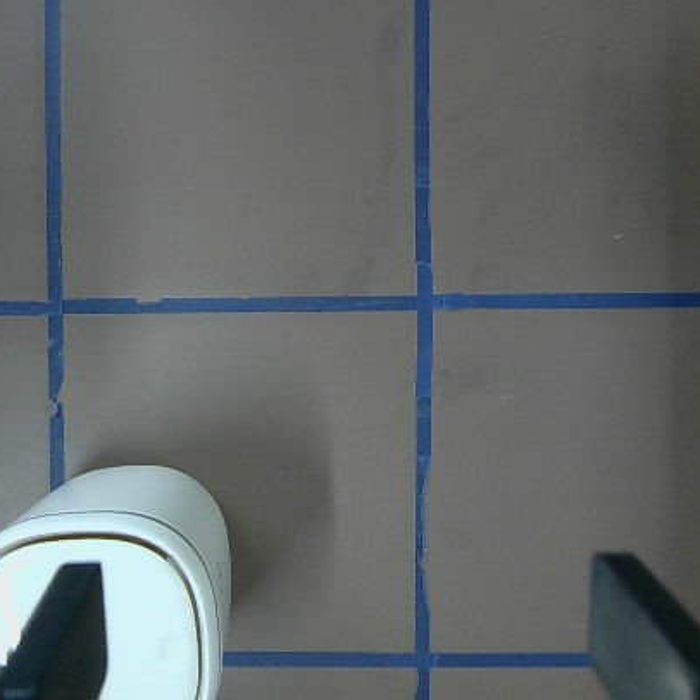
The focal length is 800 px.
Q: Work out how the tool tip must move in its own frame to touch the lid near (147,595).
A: You'd move 8.0 cm left, 12.1 cm down and 22.4 cm forward.
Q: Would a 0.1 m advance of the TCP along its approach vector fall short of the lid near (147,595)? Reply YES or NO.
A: YES
